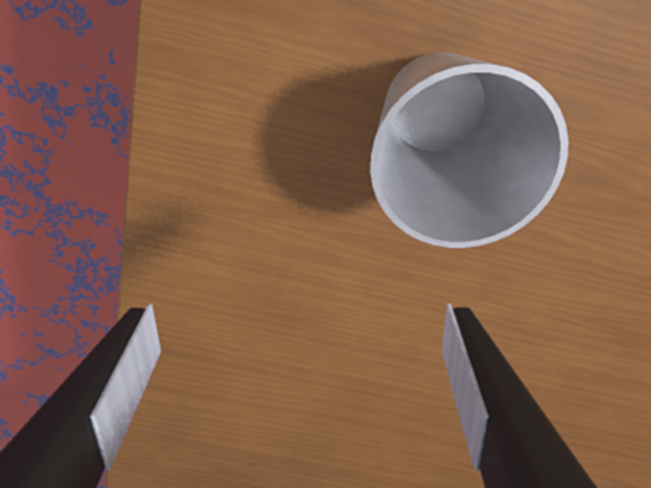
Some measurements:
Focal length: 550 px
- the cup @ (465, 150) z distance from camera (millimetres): 305
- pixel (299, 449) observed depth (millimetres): 452
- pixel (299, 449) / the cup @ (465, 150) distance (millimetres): 285
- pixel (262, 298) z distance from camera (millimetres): 376
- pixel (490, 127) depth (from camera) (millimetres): 294
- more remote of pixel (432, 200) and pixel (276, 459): pixel (276, 459)
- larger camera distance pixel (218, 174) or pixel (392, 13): pixel (218, 174)
